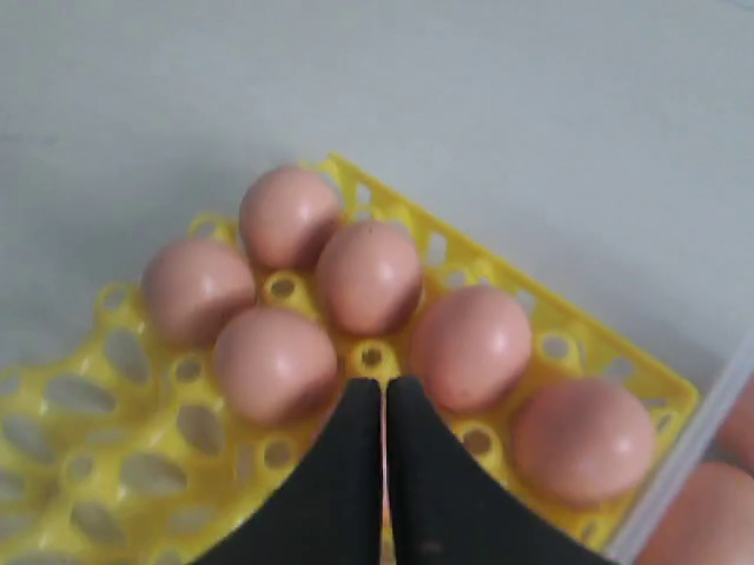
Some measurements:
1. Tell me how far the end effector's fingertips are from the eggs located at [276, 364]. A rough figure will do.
roughly 71 mm
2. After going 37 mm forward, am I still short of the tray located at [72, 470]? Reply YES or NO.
YES
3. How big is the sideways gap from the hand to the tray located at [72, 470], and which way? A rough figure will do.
102 mm left
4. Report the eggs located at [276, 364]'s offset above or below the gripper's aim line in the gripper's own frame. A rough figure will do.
21 mm down
